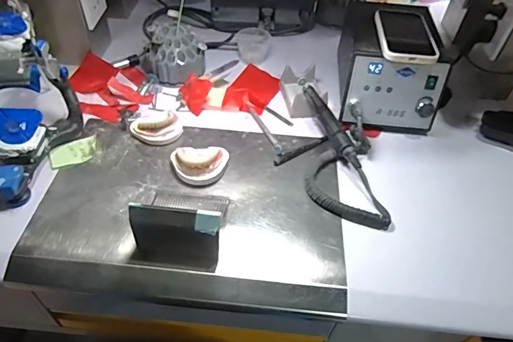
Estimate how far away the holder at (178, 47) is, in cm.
66.5
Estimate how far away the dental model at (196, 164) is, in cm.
53.8
